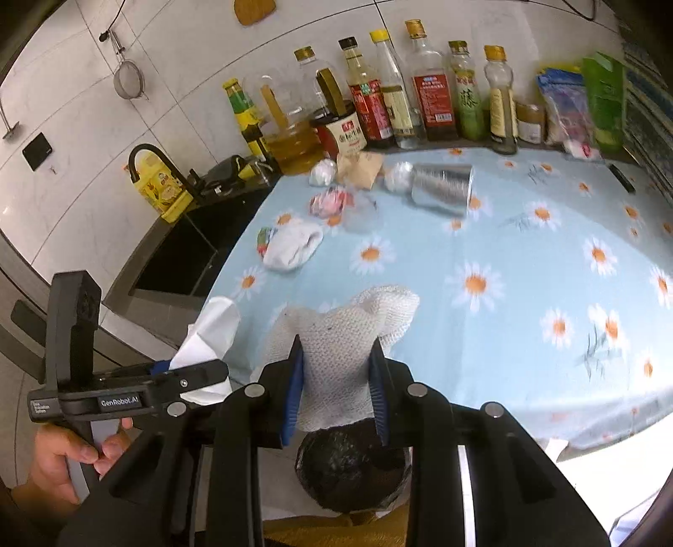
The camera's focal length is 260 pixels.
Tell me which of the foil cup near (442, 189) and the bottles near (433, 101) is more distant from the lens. The bottles.
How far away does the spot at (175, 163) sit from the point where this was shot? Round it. About 72 cm.
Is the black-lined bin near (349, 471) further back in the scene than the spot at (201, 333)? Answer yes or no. Yes.
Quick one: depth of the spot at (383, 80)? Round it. About 35 cm.
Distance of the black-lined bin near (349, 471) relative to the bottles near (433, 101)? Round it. About 84 cm.
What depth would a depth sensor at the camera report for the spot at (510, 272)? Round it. About 23 cm.
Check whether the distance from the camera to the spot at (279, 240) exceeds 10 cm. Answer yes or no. Yes.
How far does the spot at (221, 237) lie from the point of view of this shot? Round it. About 77 cm.
